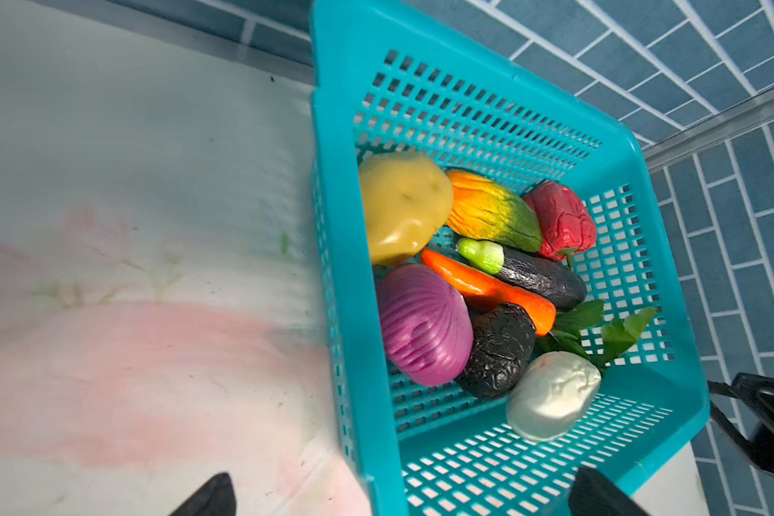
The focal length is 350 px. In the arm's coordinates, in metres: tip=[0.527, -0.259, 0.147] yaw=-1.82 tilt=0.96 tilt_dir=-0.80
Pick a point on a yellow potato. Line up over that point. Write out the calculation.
Yellow potato: pixel (403, 205)
Where the gripper would land: (254, 442)
Error right in the image ≈ 0.063 m
Error up in the image ≈ 0.134 m
Image right, in the arm's axes = (cos(yaw), sin(yaw)) = (cos(-1.82), sin(-1.82)) = (-0.247, -0.969)
Image up, in the arm's axes = (-sin(yaw), cos(yaw)) = (0.969, -0.247)
Move = error right × image right + error up × image up = 0.063 × (-0.247, -0.969) + 0.134 × (0.969, -0.247) = (0.114, -0.094) m
Target = tip + move = (0.527, -0.259) + (0.114, -0.094) = (0.641, -0.353) m
Length of the move = √(0.114² + (-0.094)²) = 0.148 m
Lined up before the move (within 0.02 m)? 0.148 ≥ 0.02, so no
